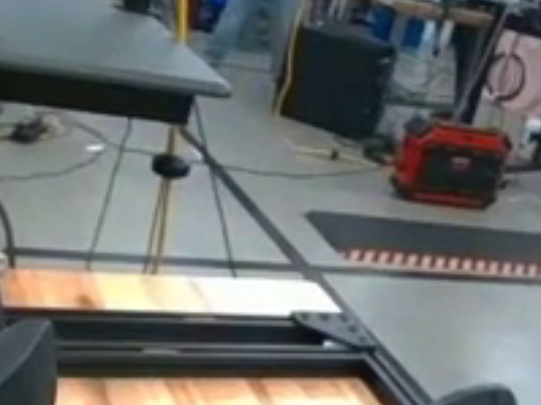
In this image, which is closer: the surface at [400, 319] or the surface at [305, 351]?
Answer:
The surface at [305, 351].
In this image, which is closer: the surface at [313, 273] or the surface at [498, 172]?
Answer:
The surface at [313, 273].
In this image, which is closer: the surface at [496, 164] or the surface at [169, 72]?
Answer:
The surface at [169, 72].
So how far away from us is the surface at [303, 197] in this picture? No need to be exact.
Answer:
Around 13 ft.
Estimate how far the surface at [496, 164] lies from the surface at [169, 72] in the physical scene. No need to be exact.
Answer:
Around 11 ft.
